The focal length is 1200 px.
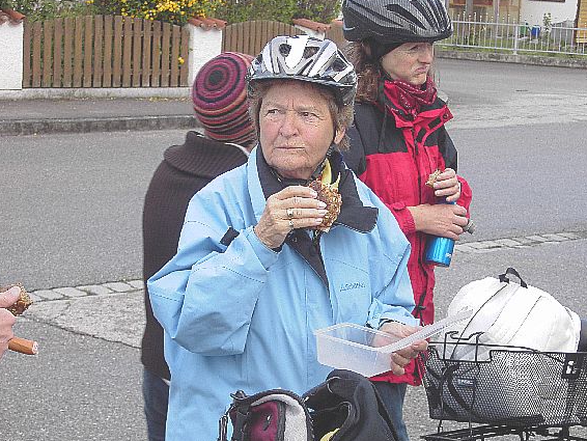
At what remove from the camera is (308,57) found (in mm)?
2848

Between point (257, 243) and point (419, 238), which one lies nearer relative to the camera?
point (257, 243)

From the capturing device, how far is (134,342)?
6543mm

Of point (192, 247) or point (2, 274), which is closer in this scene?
point (192, 247)

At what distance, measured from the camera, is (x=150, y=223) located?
137 inches

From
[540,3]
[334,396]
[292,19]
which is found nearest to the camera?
[334,396]

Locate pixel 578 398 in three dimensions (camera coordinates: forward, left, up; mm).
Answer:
(3227, -768, -481)

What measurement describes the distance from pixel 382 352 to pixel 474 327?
1.97 ft

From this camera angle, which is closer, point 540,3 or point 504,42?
point 504,42

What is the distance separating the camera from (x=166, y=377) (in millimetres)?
3514

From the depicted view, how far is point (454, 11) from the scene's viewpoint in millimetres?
42592

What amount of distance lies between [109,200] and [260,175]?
24.9 feet

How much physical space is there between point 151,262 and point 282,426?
3.88ft

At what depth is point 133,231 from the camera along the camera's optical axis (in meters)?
9.15

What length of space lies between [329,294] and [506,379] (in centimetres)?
61

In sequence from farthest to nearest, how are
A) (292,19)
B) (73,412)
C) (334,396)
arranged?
(292,19) > (73,412) > (334,396)

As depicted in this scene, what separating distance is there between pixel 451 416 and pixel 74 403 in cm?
284

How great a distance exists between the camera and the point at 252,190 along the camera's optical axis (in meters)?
2.86

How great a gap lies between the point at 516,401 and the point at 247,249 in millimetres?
955

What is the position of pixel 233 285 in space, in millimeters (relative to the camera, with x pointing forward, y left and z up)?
(2646, 132, -145)

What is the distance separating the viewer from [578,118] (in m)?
19.2

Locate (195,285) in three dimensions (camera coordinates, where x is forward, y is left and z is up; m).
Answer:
(2.67, 0.22, -0.15)

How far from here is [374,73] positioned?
376 centimetres
